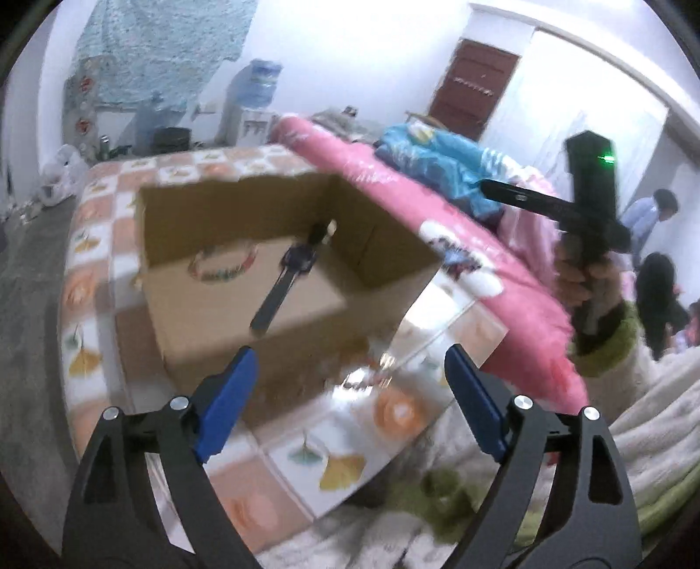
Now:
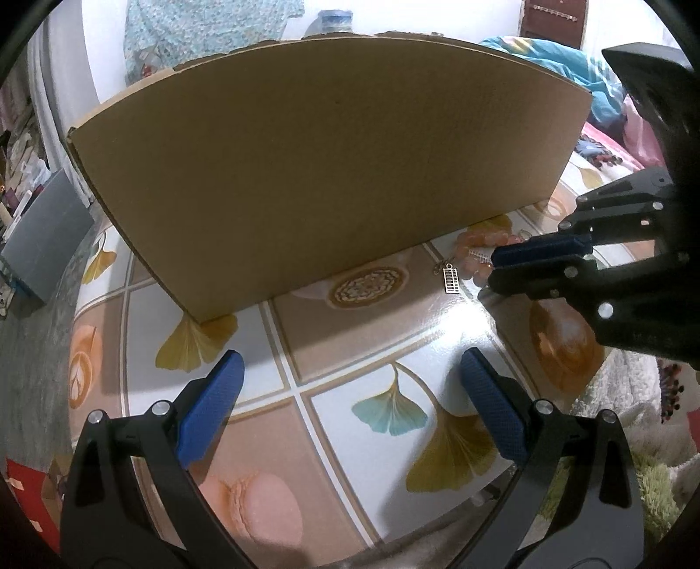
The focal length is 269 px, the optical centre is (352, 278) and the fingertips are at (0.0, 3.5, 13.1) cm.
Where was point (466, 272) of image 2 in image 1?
[338, 382]
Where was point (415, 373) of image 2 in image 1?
[315, 437]
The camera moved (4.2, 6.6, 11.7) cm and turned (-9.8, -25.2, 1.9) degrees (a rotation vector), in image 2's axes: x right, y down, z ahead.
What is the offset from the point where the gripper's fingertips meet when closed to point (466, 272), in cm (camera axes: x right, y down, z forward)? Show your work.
Same point in image 1: (338, 382)
Lens distortion: too large to triangulate
Estimated depth ≈ 14.6 cm
Right of the camera ≈ 6.6 cm
Down from the camera ≈ -0.3 cm
From the fingertips = (right, down, depth) - fingertips = (6.6, -0.3, 14.6) - (0.0, 3.5, 13.1) = (6.6, -3.8, 1.5) cm
Between the fingers? no
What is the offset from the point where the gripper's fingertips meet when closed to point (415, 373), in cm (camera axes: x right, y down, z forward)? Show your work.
Same point in image 1: (315, 437)
Lens distortion: too large to triangulate
Estimated depth ≈ 11.4 cm
Right of the camera ≈ 2.9 cm
Down from the camera ≈ 4.3 cm
From the fingertips = (right, down, depth) - fingertips = (2.9, 4.3, 11.4) - (0.0, 3.5, 13.1) = (2.9, 0.8, -1.7) cm
Between the fingers? maybe
